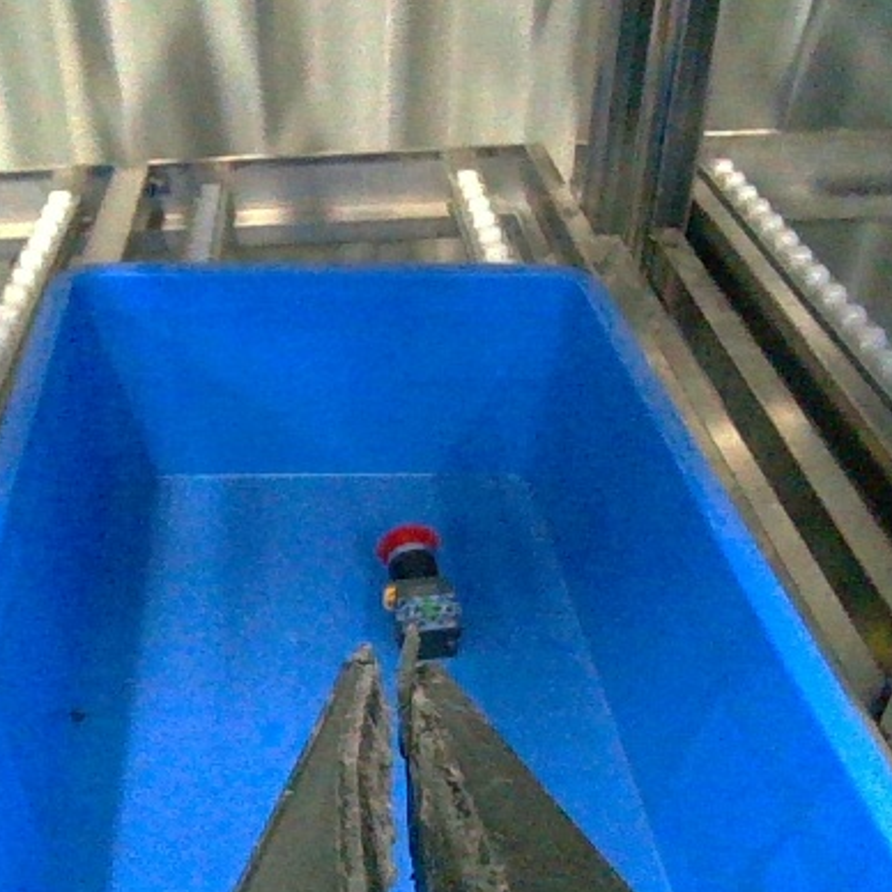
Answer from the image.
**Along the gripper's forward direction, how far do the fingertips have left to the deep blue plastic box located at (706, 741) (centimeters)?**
21.5 cm

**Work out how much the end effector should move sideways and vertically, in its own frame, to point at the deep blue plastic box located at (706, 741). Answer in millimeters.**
163 mm to the right; 227 mm down

